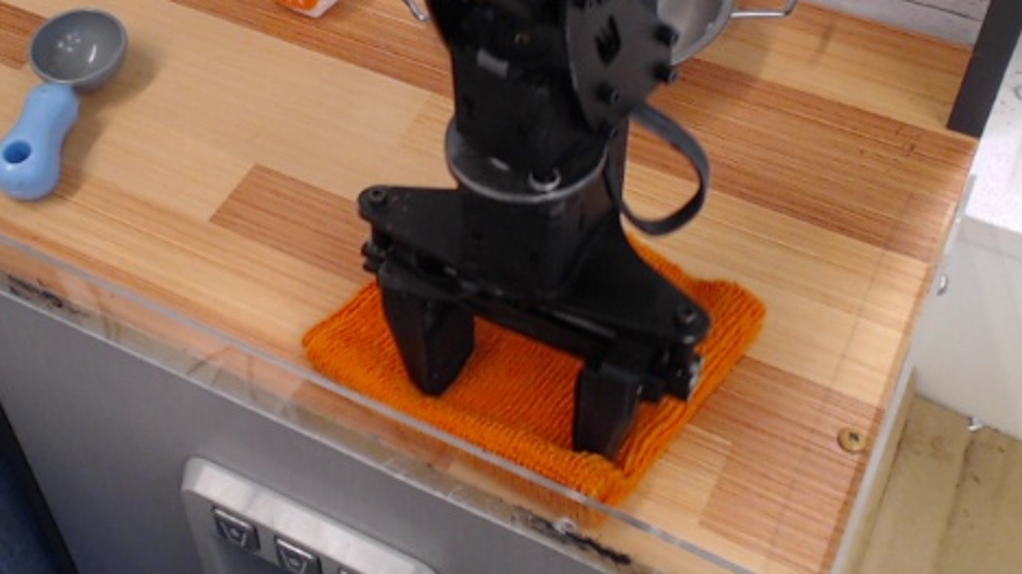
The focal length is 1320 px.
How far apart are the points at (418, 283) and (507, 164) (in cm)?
7.2
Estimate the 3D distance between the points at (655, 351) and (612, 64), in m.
0.093
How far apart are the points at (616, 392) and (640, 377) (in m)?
0.009
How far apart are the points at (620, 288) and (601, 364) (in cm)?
2.2
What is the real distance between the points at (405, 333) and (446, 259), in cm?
4.0
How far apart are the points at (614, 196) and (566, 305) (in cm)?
3.6
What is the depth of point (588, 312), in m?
0.342
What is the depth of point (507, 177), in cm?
31.6
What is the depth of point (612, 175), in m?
0.353
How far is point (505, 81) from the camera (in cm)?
29.7
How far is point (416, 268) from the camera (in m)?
0.374
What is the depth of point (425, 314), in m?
0.377
